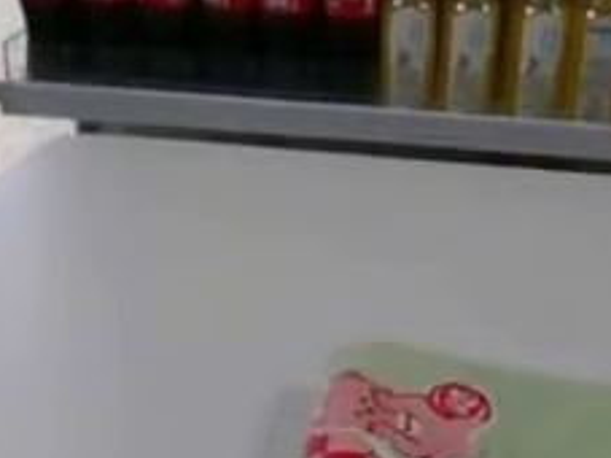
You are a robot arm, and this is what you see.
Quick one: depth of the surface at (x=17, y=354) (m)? That's 0.323 metres.
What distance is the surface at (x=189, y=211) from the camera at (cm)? Around 47.3 centimetres.
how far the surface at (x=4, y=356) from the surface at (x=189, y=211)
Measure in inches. Around 6.7 inches, point to point.
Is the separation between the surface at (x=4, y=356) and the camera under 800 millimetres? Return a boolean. True
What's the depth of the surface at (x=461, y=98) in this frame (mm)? The camera is 1040 millimetres from the surface at (x=461, y=98).
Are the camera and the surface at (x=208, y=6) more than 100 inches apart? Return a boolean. False
